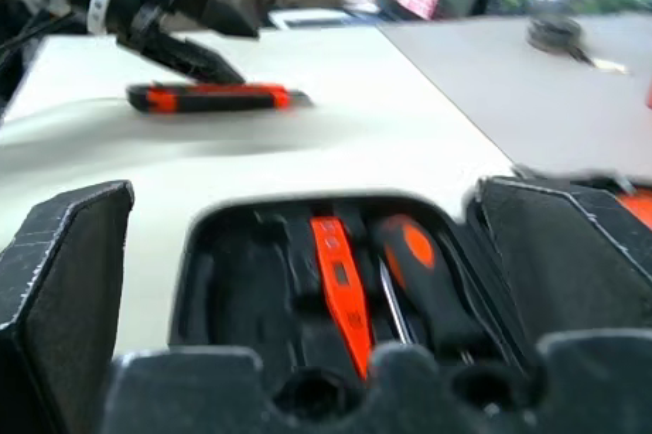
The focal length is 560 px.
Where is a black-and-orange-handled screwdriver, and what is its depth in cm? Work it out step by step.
Position in the image: (412, 255)
Endpoints: (408, 301), (451, 277)
Apparent span = sqrt((451 - 408)**2 + (301 - 277)**2) = 49 px
Real span ~ 2.4 cm
Distance from the camera = focal length * real span / apparent span = 560 * 2.4 / 49 = 27.4 cm
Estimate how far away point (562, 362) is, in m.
0.05
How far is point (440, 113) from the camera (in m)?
0.48
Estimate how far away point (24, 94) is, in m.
0.48
